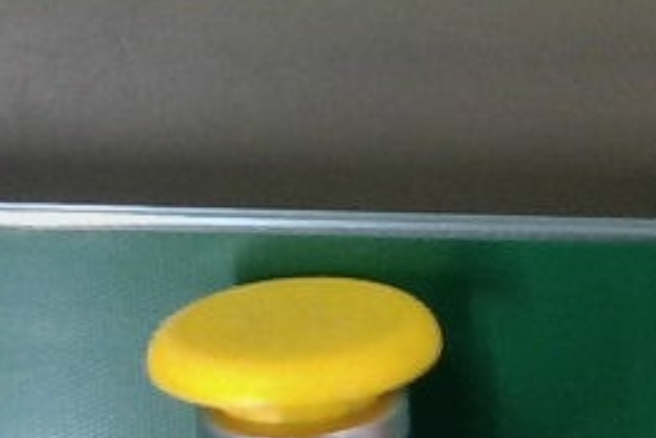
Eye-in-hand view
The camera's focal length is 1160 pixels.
The real width of the yellow button located at (x=289, y=356) is roughly 38mm.
